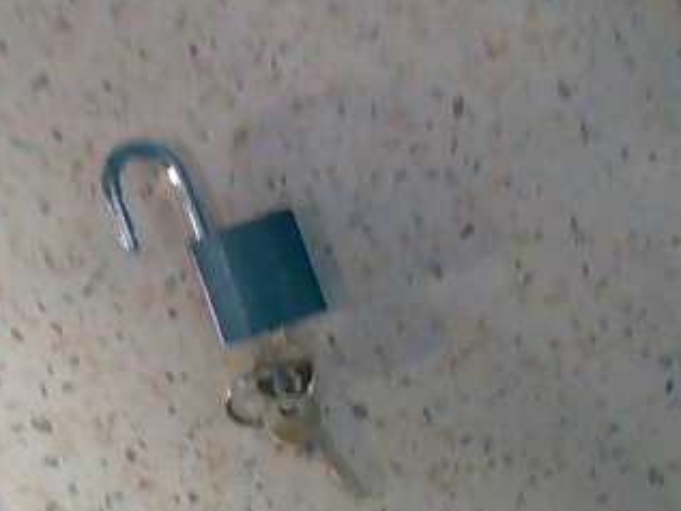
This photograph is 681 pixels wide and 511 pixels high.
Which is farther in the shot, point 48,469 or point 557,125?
point 557,125

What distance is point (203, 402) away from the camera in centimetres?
18.7

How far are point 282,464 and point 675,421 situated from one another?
0.303 feet

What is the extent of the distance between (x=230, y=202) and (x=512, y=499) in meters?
0.093

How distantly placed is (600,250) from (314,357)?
72 millimetres

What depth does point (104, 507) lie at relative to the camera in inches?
7.17

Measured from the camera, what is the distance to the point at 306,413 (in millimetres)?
188

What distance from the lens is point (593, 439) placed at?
19.8 cm

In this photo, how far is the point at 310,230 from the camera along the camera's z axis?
193 millimetres

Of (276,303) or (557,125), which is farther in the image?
(557,125)

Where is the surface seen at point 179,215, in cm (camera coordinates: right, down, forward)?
(-3.7, -0.9, 19.0)

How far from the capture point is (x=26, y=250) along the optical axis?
0.605 feet

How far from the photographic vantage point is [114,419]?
0.604 ft

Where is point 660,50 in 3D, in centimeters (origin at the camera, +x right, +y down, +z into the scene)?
(7.8, -5.0, 20.8)

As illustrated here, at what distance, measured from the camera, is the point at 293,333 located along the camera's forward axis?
19.1 cm

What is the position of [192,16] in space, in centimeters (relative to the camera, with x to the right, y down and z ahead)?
(-3.5, -5.6, 19.3)

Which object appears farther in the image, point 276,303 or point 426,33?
point 426,33

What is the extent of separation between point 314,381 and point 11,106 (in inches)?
3.65

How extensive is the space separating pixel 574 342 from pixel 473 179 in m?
0.045

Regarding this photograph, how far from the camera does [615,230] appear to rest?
20.3 centimetres

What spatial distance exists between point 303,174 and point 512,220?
5.0 centimetres
